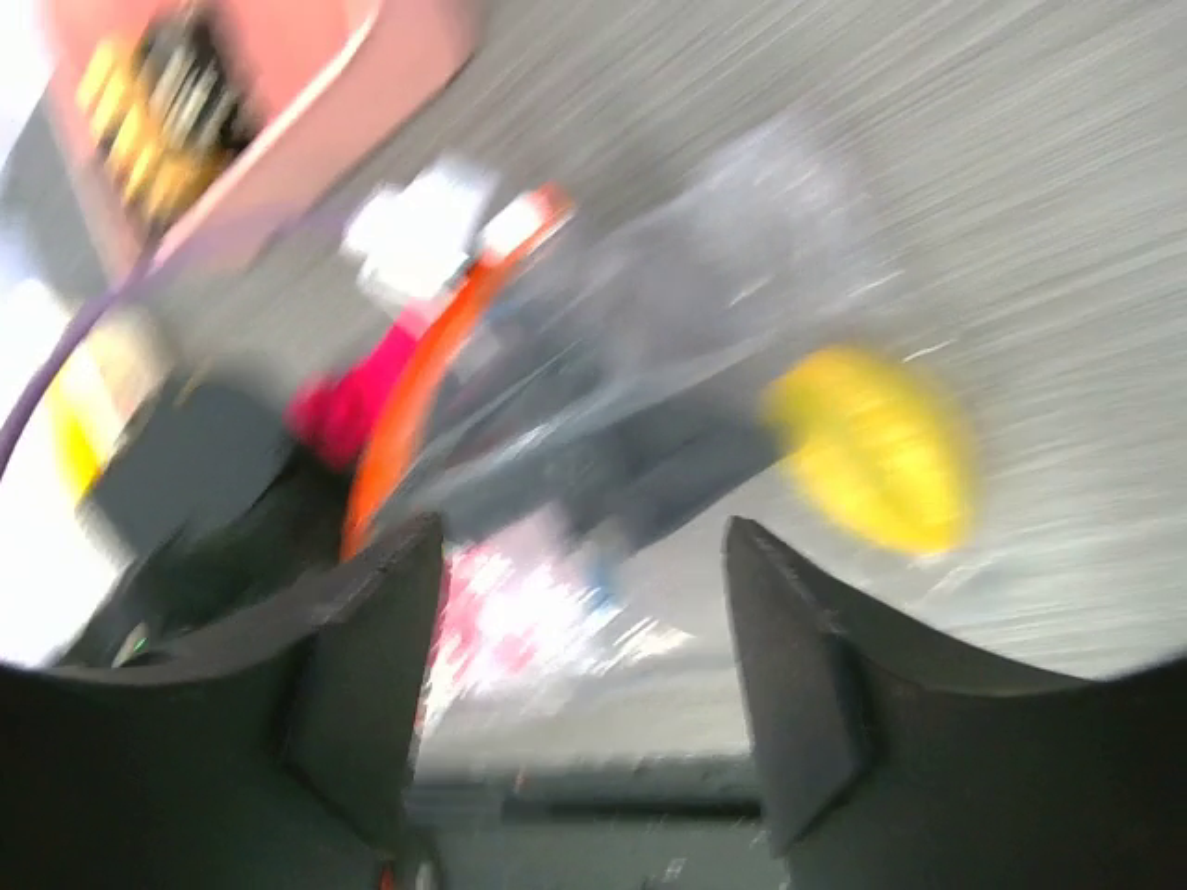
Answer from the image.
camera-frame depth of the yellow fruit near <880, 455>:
29.9 cm
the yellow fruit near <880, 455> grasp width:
7.2 cm
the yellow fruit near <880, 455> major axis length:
10.2 cm
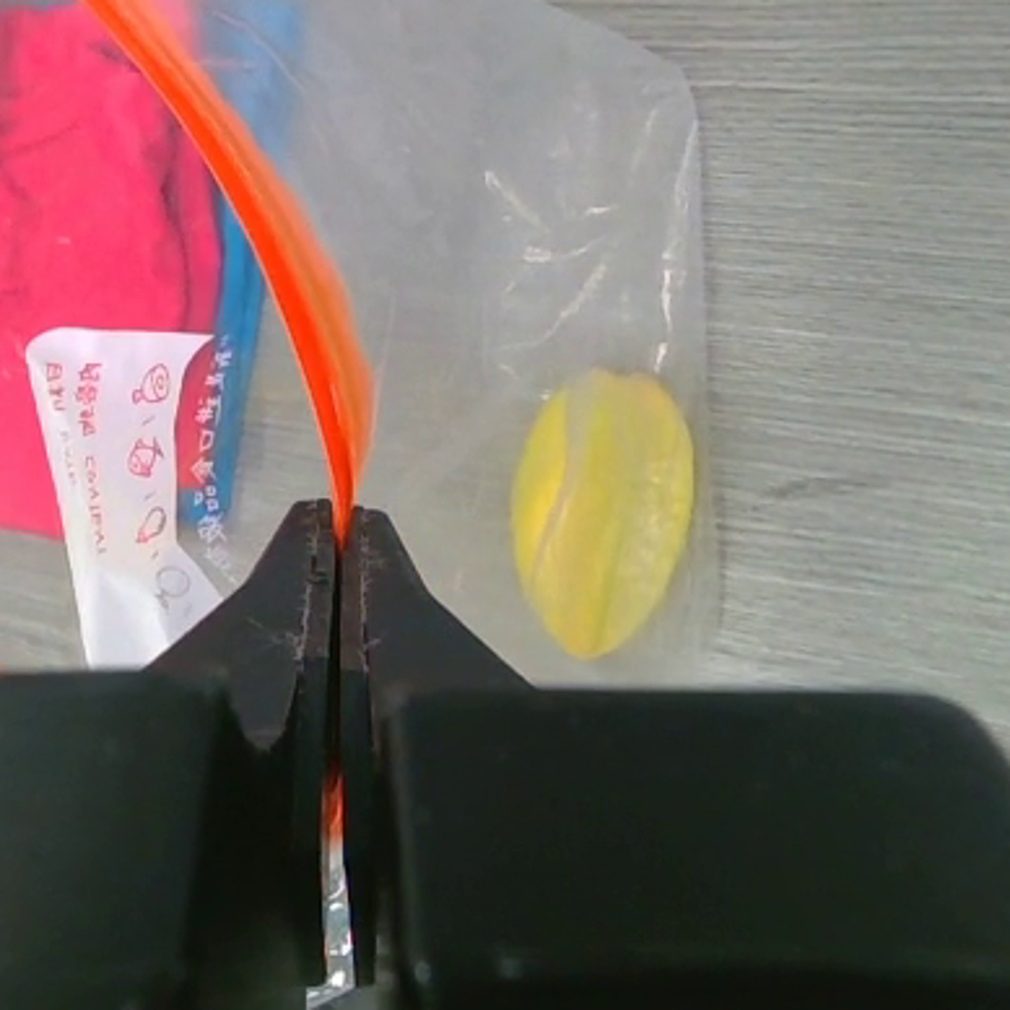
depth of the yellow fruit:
36.6 cm
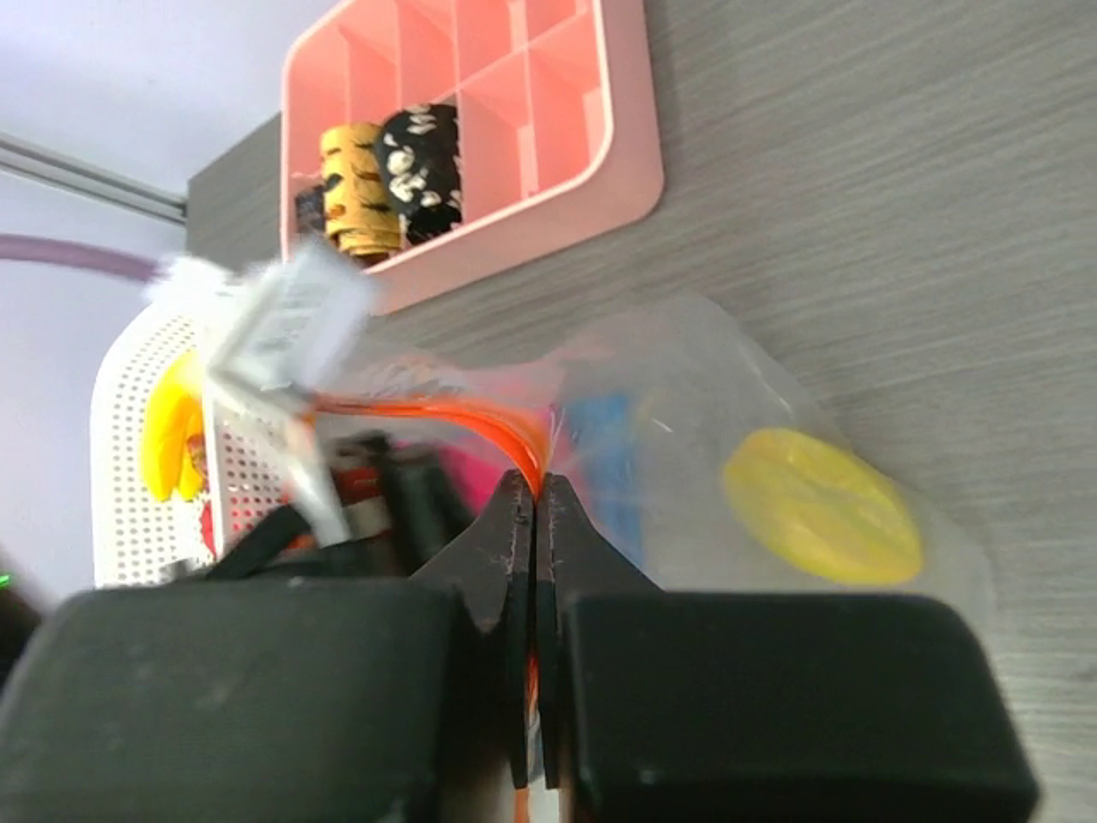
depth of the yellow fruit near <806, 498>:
35.6 cm
